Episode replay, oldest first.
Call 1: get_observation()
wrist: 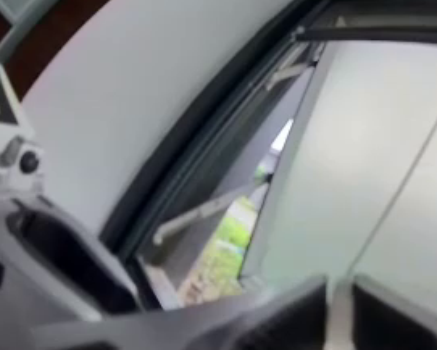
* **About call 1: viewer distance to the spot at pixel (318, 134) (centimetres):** 56.6
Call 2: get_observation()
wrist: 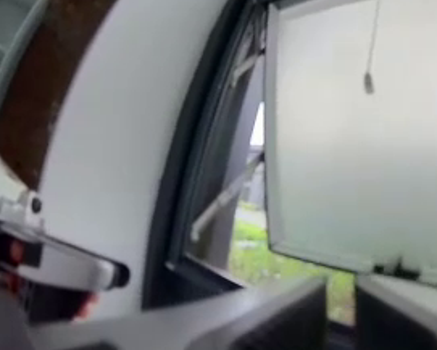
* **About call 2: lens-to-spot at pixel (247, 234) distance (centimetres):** 239.7
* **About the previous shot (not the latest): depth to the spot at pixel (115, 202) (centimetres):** 52.9
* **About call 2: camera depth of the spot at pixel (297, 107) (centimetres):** 66.0
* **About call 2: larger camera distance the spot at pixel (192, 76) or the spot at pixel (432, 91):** spot at pixel (192, 76)
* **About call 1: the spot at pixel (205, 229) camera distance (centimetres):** 66.1
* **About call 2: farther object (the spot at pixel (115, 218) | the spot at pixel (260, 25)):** spot at pixel (260, 25)
